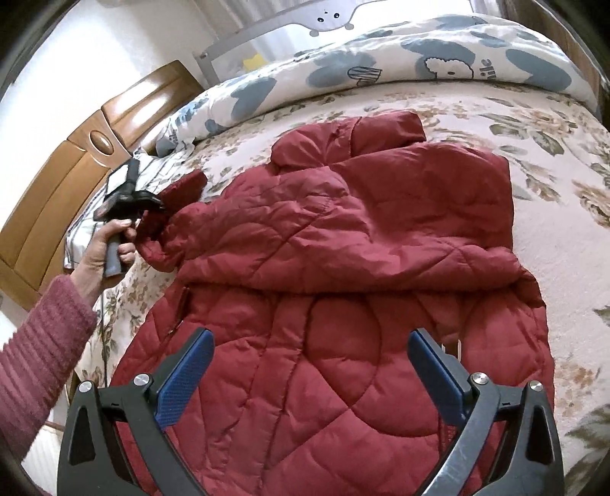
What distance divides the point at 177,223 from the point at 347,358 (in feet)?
1.23

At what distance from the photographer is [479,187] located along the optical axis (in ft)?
0.58

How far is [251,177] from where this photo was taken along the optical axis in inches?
14.77

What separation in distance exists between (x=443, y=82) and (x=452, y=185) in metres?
0.58

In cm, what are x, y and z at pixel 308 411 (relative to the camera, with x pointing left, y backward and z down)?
(0.1, -14.8, 10.9)

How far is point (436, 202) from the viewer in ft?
0.64

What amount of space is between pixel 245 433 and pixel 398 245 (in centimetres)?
20.5

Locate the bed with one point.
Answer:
(553,244)

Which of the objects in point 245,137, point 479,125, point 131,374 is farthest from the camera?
point 245,137

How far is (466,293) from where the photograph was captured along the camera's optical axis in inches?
6.20

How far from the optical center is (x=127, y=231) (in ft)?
0.98

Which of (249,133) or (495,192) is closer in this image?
(495,192)

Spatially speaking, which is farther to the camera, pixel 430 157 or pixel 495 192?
pixel 430 157

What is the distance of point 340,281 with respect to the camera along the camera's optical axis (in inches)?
7.45

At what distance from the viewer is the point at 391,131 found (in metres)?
0.28

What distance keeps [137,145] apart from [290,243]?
1301 millimetres

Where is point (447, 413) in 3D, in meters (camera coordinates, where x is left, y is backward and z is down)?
(-0.052, -0.065, 0.057)

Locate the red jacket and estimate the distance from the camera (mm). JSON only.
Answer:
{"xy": [343, 267], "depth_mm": 188}

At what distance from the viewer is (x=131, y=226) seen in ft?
1.02
